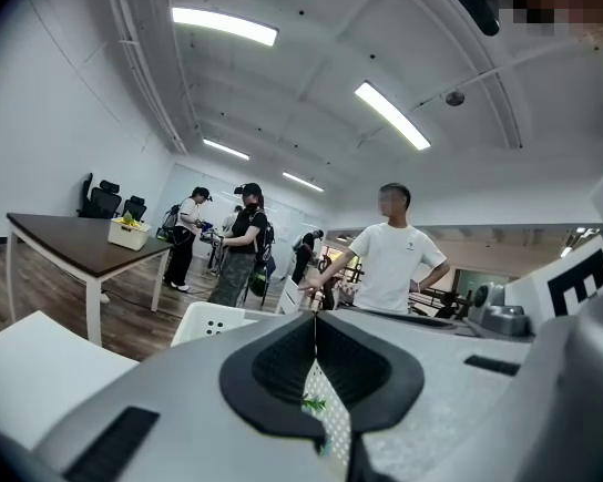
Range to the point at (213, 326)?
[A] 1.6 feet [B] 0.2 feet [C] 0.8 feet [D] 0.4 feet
[C] 0.8 feet

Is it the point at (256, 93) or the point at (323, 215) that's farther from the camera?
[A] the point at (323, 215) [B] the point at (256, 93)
[A] the point at (323, 215)

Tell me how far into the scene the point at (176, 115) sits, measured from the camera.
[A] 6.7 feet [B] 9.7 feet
[B] 9.7 feet

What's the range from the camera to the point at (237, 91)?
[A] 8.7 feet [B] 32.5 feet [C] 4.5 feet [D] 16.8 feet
[A] 8.7 feet

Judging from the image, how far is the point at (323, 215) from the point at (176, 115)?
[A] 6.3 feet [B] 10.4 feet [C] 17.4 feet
[C] 17.4 feet

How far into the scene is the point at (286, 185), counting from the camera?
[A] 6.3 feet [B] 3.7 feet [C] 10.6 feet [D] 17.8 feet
[D] 17.8 feet

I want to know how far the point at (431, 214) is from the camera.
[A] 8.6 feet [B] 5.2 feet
[A] 8.6 feet

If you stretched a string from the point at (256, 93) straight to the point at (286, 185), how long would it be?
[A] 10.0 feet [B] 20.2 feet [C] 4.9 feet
[A] 10.0 feet

